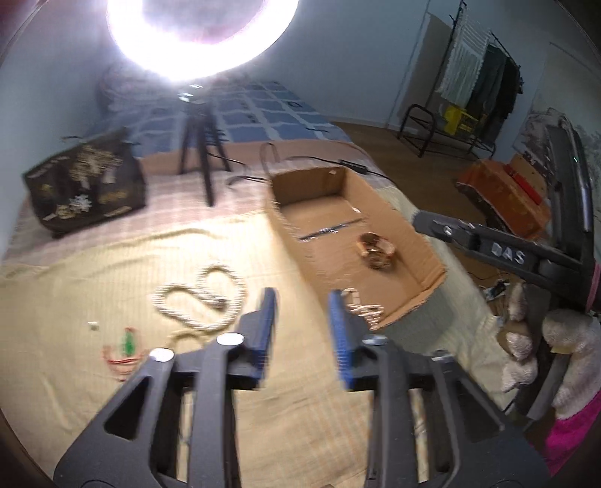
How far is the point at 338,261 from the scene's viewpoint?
0.33 meters

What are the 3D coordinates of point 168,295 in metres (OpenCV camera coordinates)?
(-0.168, 0.074, 0.253)

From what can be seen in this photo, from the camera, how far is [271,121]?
72.5 cm

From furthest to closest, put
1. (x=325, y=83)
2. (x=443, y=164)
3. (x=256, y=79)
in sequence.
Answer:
(x=443, y=164) > (x=325, y=83) > (x=256, y=79)

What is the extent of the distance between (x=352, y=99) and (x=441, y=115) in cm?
92.3

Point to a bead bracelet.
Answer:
(184, 333)

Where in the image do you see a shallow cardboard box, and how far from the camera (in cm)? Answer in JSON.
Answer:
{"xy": [432, 262], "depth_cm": 30.1}

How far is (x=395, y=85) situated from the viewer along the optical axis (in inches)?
65.09

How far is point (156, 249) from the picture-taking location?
29.0 centimetres

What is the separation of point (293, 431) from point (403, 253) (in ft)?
0.98

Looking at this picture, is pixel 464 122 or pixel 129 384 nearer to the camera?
pixel 129 384

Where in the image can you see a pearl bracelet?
(363,310)

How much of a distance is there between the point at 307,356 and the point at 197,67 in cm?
41.1

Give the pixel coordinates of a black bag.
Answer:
(83, 183)

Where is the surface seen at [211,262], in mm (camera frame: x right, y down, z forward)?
(-122, 34, 298)

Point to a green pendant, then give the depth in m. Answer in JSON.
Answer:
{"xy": [126, 347], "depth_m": 0.192}

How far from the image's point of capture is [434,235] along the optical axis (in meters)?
0.16

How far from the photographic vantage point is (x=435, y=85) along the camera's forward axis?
1.32 metres

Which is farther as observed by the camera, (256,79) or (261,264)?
(256,79)

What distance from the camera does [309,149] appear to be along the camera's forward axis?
0.57 m

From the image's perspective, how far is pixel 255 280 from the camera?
11.56 inches

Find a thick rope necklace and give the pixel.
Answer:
(202, 299)

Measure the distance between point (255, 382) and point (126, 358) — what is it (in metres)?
0.24
